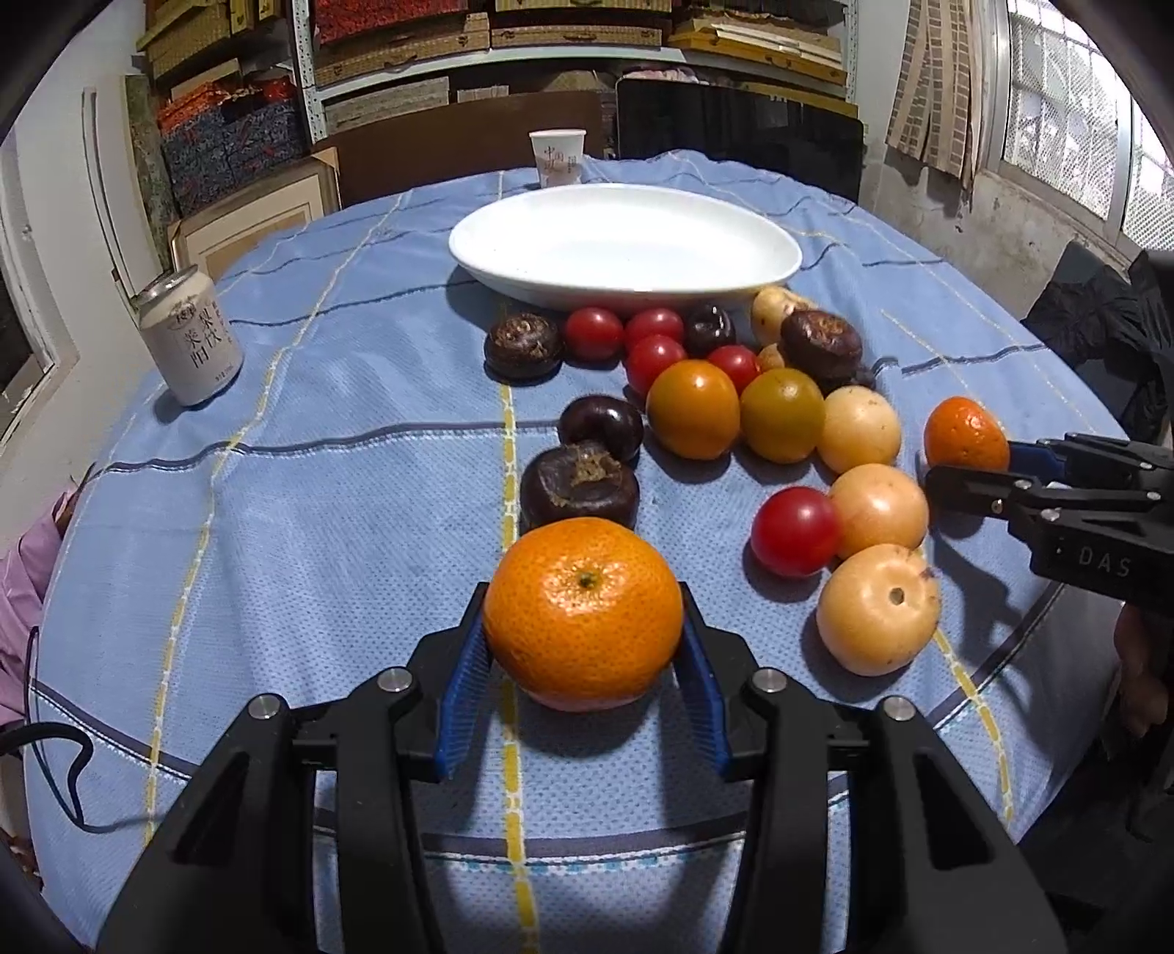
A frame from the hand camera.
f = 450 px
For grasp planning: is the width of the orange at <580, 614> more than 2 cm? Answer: Yes
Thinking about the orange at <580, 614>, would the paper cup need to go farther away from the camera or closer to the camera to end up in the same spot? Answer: closer
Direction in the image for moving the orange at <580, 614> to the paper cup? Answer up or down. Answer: up
